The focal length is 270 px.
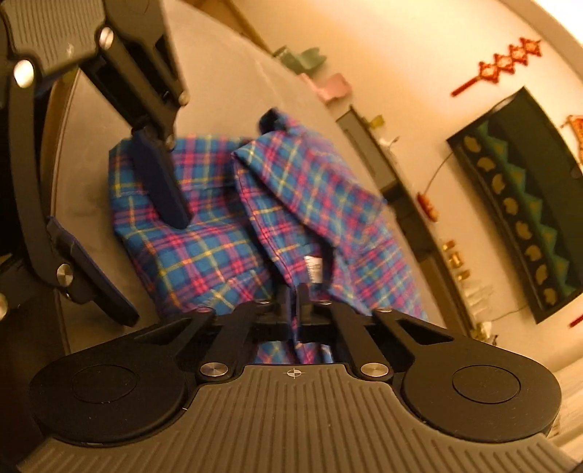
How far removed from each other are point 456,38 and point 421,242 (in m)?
1.83

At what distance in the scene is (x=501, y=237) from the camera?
1514 mm

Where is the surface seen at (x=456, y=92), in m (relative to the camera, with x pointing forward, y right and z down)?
(1.637, 1.238, -1.137)

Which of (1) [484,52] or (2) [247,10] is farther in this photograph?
(2) [247,10]

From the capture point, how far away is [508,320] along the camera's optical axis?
1.45m

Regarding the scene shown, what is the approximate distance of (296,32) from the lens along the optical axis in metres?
2.40

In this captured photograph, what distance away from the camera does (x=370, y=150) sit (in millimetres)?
1686

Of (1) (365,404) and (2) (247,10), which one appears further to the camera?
(2) (247,10)

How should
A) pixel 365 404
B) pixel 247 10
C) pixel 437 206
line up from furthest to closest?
pixel 247 10
pixel 437 206
pixel 365 404

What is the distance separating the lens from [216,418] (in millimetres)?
45

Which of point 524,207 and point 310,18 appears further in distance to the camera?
point 310,18

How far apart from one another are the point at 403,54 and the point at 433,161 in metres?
1.02

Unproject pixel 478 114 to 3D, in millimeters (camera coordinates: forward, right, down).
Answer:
(1562, 1359, -932)

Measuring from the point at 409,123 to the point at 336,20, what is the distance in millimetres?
1460

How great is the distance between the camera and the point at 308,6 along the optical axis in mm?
2297

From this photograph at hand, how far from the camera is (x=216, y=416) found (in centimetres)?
4.5

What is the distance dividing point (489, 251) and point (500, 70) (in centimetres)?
147.2

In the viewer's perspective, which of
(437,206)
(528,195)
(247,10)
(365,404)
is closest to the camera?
(365,404)

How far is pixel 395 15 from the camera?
5.928 ft

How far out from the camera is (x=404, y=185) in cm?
160.9

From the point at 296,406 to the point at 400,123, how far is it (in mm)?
2240

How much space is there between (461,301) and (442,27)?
2.27 m

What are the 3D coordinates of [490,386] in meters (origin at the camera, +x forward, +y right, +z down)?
(0.044, 0.045, 0.035)
